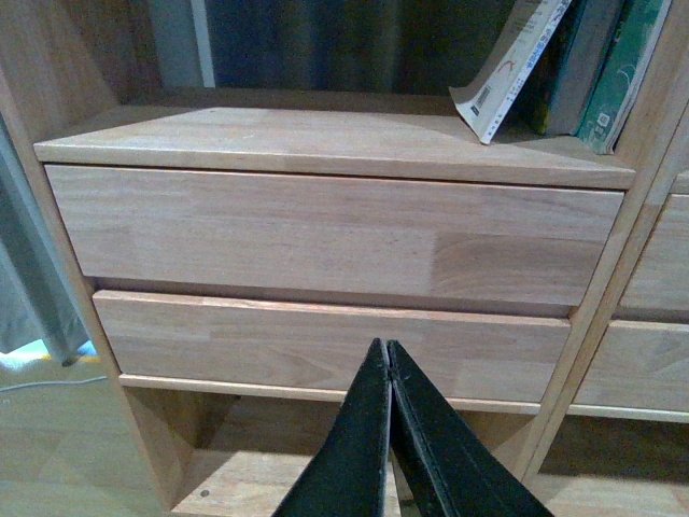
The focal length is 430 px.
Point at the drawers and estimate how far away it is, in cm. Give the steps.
Location: (324, 231)
Edge pixels: (66, 226), (600, 255)
Size in pixels = sqrt((600 - 66)^2 + (255 - 226)^2) = 535 px
True size: about 54.5 cm
Depth = focal length * true size / size in pixels = 430 * 54.5 / 535 = 43.8 cm
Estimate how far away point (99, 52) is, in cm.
49.9
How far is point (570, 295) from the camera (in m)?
0.447
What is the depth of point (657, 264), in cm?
42.0
